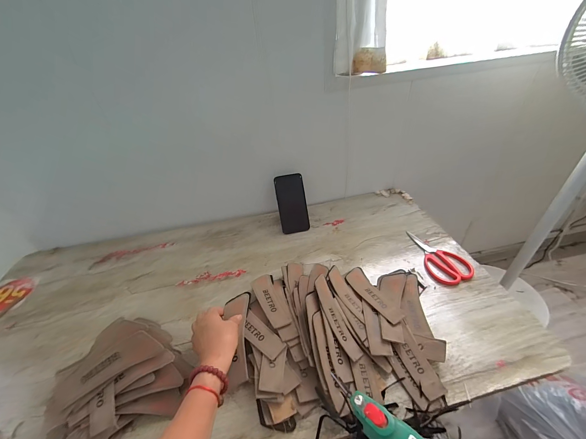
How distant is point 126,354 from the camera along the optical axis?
41.9cm

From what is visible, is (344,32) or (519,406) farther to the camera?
(519,406)

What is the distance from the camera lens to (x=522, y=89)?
0.782 metres

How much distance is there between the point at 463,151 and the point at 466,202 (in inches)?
9.27

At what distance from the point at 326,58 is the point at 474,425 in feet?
3.660

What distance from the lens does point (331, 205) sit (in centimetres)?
88.0

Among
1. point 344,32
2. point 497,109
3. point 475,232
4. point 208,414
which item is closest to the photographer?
point 208,414

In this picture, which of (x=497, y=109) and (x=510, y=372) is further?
(x=497, y=109)

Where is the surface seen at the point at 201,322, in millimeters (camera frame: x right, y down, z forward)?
(-161, 182, 460)

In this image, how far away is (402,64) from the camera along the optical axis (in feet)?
2.566

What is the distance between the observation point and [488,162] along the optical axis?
0.981 metres

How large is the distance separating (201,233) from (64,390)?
1.510 feet

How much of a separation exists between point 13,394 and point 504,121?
143.5 centimetres

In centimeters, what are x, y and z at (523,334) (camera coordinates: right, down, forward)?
(43.5, 21.8, 49.2)

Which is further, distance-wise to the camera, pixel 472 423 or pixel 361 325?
pixel 472 423

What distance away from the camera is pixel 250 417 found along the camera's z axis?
1.381 feet

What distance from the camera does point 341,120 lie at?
72.5cm

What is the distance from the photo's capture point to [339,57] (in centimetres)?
64.0

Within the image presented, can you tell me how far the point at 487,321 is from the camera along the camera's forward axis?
1.713 ft

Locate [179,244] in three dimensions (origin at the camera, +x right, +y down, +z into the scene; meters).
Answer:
(-0.337, 0.073, 0.771)

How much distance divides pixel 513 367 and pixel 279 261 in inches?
19.87

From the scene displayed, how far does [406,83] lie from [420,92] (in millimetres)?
66

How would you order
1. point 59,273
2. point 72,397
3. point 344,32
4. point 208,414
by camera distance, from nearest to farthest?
point 208,414, point 72,397, point 344,32, point 59,273
